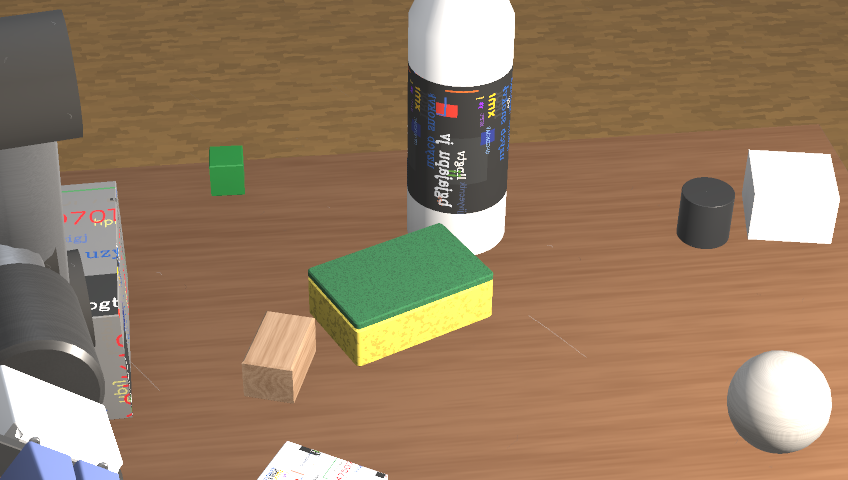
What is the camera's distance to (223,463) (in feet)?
3.456

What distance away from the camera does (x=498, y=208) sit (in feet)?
4.030

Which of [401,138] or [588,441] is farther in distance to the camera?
[401,138]

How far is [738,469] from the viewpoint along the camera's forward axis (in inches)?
41.52

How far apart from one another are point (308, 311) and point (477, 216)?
14.6 centimetres

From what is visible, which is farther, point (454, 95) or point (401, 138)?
point (401, 138)

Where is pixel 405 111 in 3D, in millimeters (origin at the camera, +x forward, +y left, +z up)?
(2735, 31, 216)

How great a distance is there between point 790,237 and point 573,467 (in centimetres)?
31.0

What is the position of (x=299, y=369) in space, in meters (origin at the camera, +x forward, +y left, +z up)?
(1.101, 0.084, -0.088)

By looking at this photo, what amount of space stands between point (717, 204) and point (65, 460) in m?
0.677

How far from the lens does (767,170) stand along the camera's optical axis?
4.131 feet

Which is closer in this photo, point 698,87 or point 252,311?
point 252,311

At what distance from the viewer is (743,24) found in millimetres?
2991

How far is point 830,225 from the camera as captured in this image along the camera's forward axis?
1.244 metres

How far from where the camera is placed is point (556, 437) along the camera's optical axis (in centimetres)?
107.7

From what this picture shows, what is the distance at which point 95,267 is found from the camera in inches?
42.28

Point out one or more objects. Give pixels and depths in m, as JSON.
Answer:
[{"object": "ball", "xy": [779, 402], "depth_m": 1.025}, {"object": "block", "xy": [279, 357], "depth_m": 1.090}]

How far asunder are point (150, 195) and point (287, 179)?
11.0 cm
